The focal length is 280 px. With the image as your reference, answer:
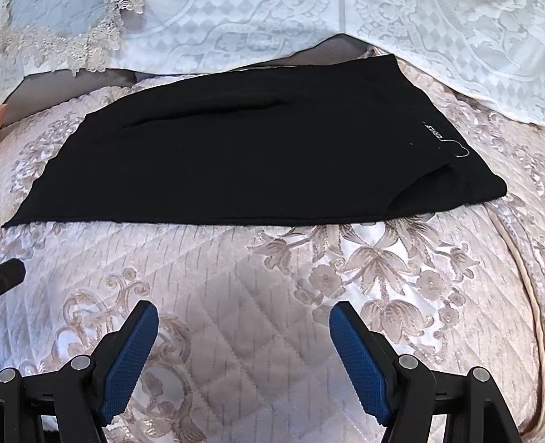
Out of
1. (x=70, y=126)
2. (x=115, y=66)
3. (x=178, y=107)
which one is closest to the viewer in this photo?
(x=178, y=107)

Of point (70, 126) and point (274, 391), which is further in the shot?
point (70, 126)

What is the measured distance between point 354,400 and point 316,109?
0.990 ft

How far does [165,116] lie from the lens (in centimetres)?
33.9

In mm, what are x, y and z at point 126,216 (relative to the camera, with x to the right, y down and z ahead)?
(-129, -5, 225)

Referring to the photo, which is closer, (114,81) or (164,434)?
(164,434)

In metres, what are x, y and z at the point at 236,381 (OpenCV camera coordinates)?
(-0.019, 0.093, 0.142)

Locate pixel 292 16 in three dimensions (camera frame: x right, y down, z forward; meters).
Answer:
(0.049, -0.376, 0.410)

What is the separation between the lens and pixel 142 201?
0.236m

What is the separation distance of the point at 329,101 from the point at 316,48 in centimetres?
20.6

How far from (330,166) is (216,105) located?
0.181 metres

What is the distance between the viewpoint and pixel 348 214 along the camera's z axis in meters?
0.210

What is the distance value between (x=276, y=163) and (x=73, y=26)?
630 millimetres

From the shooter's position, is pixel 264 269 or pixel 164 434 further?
pixel 264 269

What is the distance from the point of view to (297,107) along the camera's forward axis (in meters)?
0.323

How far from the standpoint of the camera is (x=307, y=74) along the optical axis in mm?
401

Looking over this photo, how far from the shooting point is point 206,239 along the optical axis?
8.16 inches

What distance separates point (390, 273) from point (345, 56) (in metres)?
0.449

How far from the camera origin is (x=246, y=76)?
15.95 inches

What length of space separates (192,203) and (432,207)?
0.206m

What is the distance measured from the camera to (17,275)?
128mm

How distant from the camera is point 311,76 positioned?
1.294ft

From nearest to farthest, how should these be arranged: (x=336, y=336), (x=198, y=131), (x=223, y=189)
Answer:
1. (x=336, y=336)
2. (x=223, y=189)
3. (x=198, y=131)
